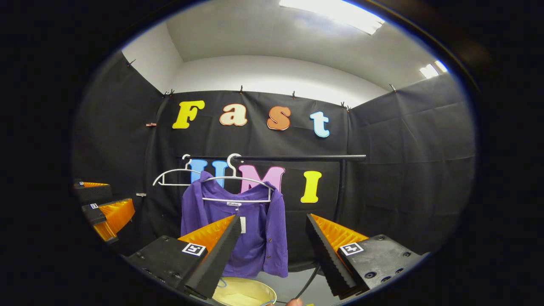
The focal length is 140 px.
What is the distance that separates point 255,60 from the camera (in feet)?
5.042

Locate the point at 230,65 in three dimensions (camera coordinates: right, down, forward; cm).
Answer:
(-58.9, -142.7, 142.1)

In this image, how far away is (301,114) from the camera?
1.116 meters

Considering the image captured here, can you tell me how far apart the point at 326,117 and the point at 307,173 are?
62.7cm

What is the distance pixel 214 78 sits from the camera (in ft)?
4.392

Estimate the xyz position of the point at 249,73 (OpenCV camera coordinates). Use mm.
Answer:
(-298, -1218, 1444)

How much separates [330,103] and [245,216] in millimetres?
1347

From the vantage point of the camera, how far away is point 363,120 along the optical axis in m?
1.030

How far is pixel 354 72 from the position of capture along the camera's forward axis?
1.619 m

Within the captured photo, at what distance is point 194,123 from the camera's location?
970mm

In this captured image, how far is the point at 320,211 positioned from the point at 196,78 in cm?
212.0

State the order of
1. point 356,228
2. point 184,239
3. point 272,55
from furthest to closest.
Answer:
point 272,55 > point 356,228 > point 184,239

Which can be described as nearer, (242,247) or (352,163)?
(242,247)

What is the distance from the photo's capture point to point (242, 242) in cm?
45.3

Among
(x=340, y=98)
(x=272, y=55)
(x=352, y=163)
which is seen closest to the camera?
(x=352, y=163)

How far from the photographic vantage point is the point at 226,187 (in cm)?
92.6

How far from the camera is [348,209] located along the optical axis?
983 millimetres

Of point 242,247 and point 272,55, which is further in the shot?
point 272,55

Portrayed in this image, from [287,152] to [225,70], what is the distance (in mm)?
1503

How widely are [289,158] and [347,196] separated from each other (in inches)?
39.31

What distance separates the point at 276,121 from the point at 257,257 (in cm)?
105.3

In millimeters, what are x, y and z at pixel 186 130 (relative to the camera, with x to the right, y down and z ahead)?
(-720, -248, 951)
